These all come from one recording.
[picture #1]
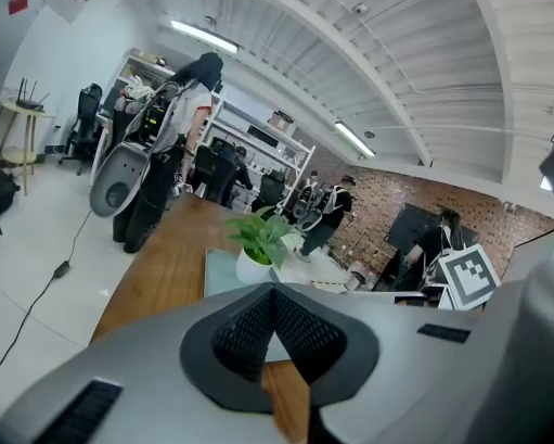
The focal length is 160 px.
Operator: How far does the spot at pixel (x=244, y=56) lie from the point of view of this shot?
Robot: 212 centimetres
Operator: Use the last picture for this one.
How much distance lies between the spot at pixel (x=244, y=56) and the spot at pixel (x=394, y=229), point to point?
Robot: 444 centimetres
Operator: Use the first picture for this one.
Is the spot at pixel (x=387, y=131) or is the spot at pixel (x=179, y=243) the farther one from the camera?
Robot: The spot at pixel (x=387, y=131)
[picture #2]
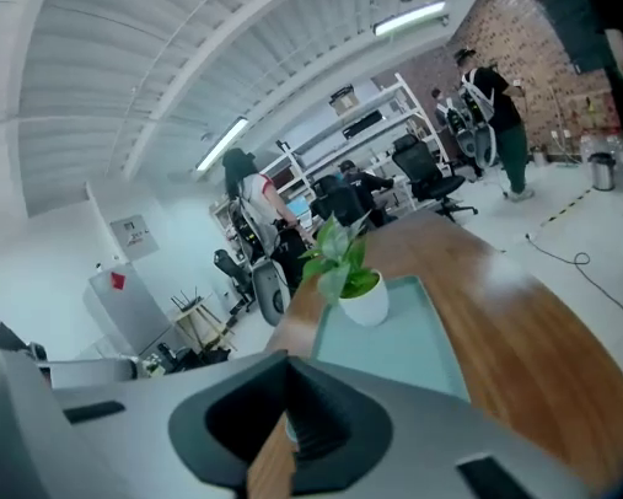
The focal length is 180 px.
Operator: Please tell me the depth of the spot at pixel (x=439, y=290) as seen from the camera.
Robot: 34 centimetres
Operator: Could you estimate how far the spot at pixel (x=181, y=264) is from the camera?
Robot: 236 centimetres
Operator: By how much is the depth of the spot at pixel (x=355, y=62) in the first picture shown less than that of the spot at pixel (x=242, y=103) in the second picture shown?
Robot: 114 centimetres
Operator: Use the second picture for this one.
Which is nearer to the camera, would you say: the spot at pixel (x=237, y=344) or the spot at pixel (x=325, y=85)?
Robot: The spot at pixel (x=237, y=344)
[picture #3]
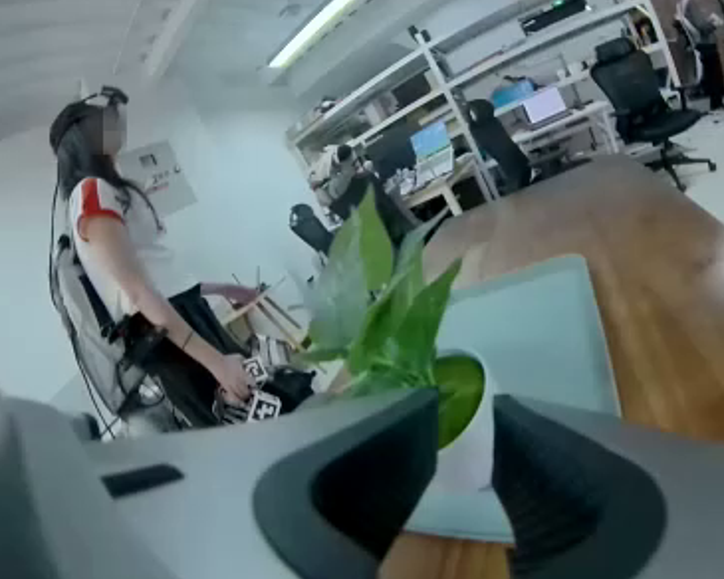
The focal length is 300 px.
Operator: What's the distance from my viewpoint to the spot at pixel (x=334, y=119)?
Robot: 330 centimetres
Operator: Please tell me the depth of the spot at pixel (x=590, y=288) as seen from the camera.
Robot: 27 centimetres
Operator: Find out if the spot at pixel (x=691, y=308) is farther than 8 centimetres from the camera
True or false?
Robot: True
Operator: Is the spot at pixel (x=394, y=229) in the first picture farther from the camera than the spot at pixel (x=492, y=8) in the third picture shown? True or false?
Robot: True
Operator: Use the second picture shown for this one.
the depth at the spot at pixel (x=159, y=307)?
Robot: 161 centimetres
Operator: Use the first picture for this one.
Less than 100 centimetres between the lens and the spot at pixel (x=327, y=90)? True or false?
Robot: False
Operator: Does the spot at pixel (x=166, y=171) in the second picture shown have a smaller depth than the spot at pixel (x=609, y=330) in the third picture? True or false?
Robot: False
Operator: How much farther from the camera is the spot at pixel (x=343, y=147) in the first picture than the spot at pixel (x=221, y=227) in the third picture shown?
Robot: 127 centimetres
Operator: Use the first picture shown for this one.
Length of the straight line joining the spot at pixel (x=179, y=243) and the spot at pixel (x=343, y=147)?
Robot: 462 centimetres
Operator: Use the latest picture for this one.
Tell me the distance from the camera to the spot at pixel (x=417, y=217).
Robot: 211 centimetres
